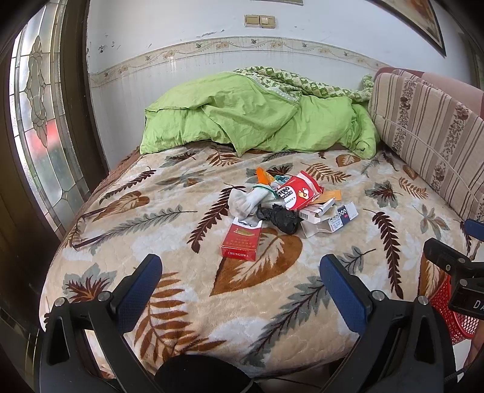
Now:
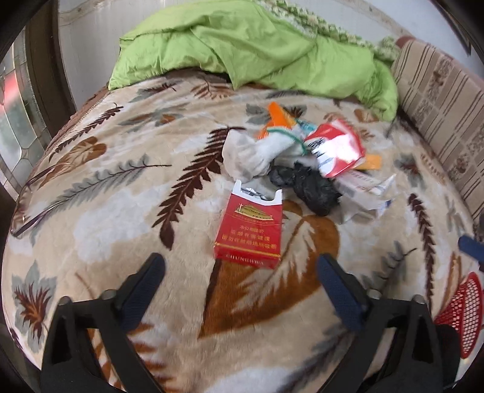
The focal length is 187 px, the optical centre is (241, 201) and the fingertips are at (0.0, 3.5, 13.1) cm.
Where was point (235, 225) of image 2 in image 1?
[233, 238]
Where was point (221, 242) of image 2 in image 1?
[224, 246]
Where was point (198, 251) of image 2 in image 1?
[213, 253]
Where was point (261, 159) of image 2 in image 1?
[249, 204]
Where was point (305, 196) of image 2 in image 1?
[277, 223]
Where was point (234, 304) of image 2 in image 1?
[231, 278]
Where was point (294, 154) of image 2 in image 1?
[271, 199]
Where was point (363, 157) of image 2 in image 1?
[321, 194]
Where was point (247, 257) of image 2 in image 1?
[238, 252]
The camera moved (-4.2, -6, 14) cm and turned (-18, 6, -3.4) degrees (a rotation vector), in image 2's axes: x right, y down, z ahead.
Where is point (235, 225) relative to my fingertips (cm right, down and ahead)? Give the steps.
In image 1: (233, 238)
Lens distortion: small
Without the rotation = (233, 238) rotated by (18, -6, 3.4) degrees = (213, 178)
Parallax in y = 178 - 225 = -47 px
Pixels from centre = 178 - 201 = -23 px
Depth = (focal length · move down - pixels from centre · move ahead) / parallax = (187 · (-6) - (-23) · 14) / (-47) = (-1122 - (-322)) / (-47) = -800 / (-47) = 17.0 cm
Right of the camera = (x - centre x) · depth / focal length = (235 - 241) · 17.0 / 187 = -0.5 cm
Down from the camera = (y - centre y) · depth / focal length = (225 - 201) · 17.0 / 187 = 2.2 cm
From the fingertips = (right, down, depth) - fingertips = (-0.5, 2.2, 17.0) - (0.0, 3.5, 13.1) = (-0.5, -1.3, 3.9) cm
Between the fingers? no
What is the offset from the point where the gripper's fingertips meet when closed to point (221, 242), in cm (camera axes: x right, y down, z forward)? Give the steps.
In image 1: (224, 246)
Lens distortion: small
Without the rotation = (224, 246) rotated by (18, -6, 3.4) degrees = (204, 185)
Parallax in y = 185 - 242 = -57 px
Pixels from centre = 185 - 201 = -16 px
Depth = (focal length · move down - pixels from centre · move ahead) / parallax = (187 · (-6) - (-16) · 14) / (-57) = (-1122 - (-224)) / (-57) = -898 / (-57) = 15.8 cm
Right of the camera = (x - centre x) · depth / focal length = (221 - 241) · 15.8 / 187 = -1.7 cm
Down from the camera = (y - centre y) · depth / focal length = (242 - 201) · 15.8 / 187 = 3.5 cm
From the fingertips = (right, down, depth) - fingertips = (-1.7, 3.5, 15.8) - (0.0, 3.5, 13.1) = (-1.7, 0.0, 2.7) cm
Between the fingers? no
